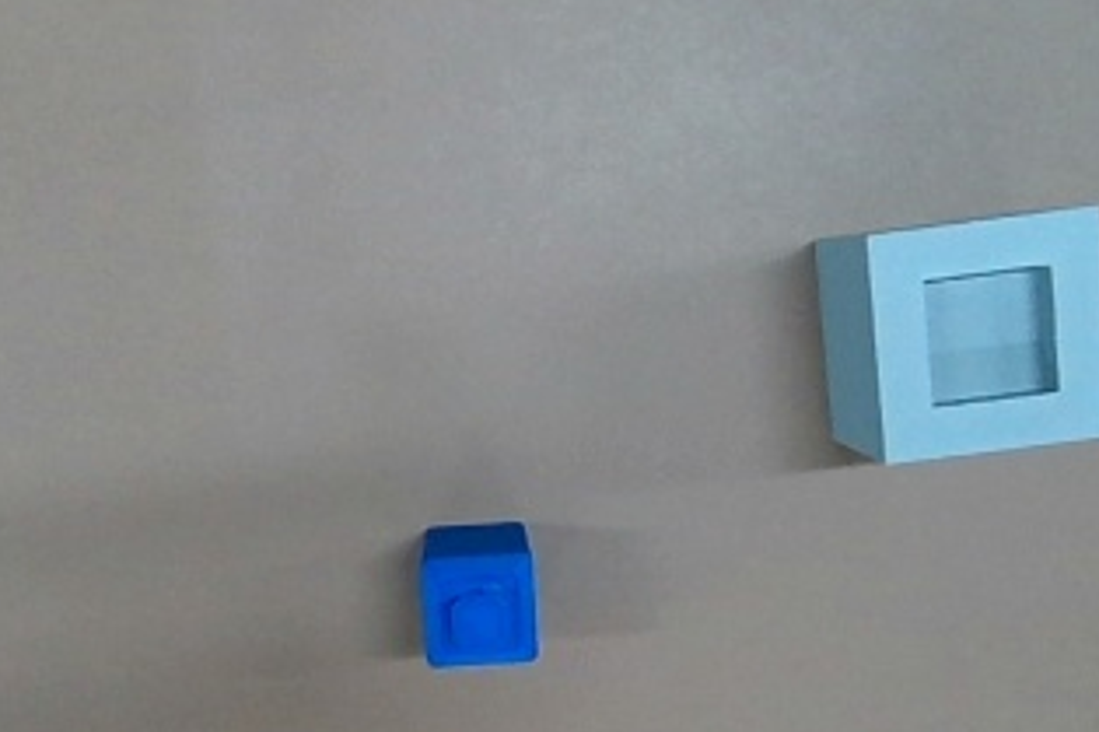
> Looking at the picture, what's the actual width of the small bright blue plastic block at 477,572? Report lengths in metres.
Approximately 0.047 metres.
